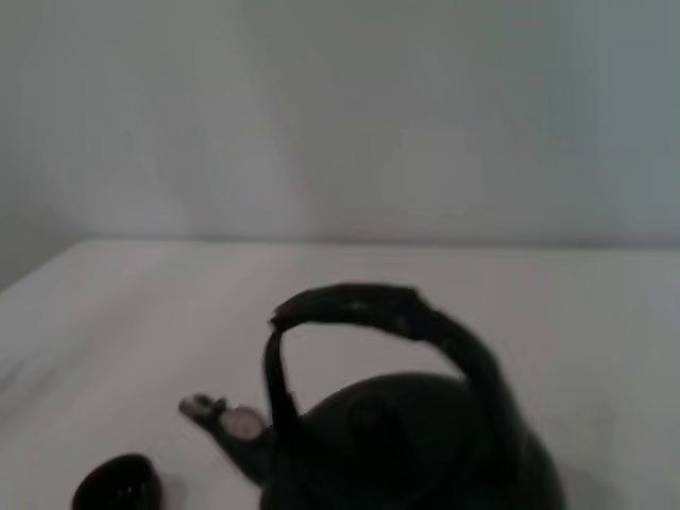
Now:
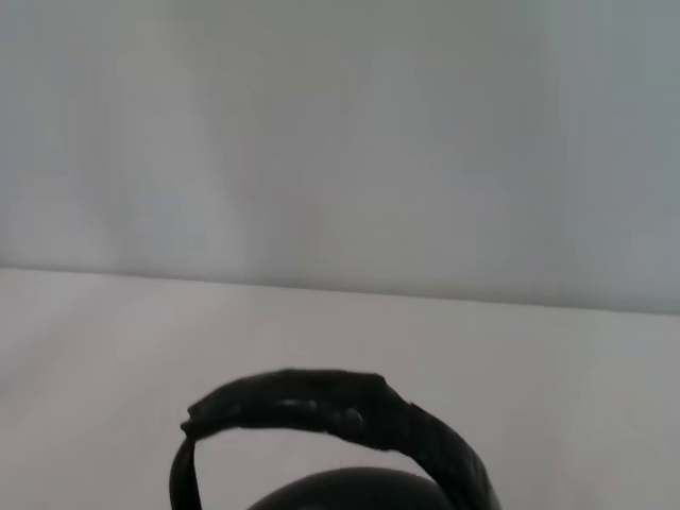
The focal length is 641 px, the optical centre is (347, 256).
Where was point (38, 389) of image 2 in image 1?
[136, 328]
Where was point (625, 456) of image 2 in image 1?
[641, 359]
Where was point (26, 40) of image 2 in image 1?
[106, 25]
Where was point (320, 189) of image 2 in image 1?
[370, 145]
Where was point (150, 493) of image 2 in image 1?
[238, 402]
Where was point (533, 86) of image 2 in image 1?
[559, 39]
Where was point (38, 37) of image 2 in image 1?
[117, 22]
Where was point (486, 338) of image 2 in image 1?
[522, 270]
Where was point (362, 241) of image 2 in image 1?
[410, 191]
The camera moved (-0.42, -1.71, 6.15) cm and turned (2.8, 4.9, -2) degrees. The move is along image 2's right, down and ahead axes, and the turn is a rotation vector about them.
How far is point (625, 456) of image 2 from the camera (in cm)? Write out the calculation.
In image 1: (641, 359)
Lens distortion: small
Corrected for the turn = (641, 359) rotated by (-2.8, -4.9, 2) degrees = (575, 396)
Shift in y = 396 - 456 = -60 px
Pixels from centre = 396 - 256 = 140 px
Depth = (focal length * move down - pixels from centre * move ahead) / shift = (641 * (-1.71) - 140 * 6.15) / (-60) = (-1096.11 - 861) / (-60) = -1957.11 / (-60) = 32.6 cm
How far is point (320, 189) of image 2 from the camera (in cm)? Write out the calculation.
In image 1: (370, 145)
Lens distortion: small
Corrected for the turn = (370, 145) rotated by (-2.8, -4.9, 2) degrees = (318, 177)
Shift in y = 177 - 189 = -12 px
Pixels from centre = 177 - 256 = -79 px
Depth = (focal length * move down - pixels from centre * move ahead) / shift = (641 * (-1.71) - (-79) * 6.15) / (-12) = (-1096.11 - (-485.85)) / (-12) = -610.26 / (-12) = 50.9 cm
